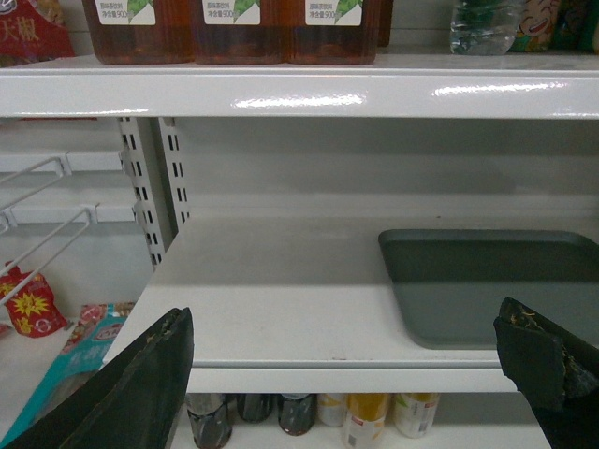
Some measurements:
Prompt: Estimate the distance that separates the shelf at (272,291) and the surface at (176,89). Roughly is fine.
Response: 31cm

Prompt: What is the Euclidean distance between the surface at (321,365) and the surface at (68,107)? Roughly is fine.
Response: 33cm

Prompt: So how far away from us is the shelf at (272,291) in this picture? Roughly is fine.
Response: 51cm

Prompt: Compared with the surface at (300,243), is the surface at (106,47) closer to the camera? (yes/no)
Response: yes

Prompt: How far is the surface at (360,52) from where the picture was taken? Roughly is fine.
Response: 29cm

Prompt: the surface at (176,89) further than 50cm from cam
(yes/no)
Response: no

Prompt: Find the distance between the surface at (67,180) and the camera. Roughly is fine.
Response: 63cm

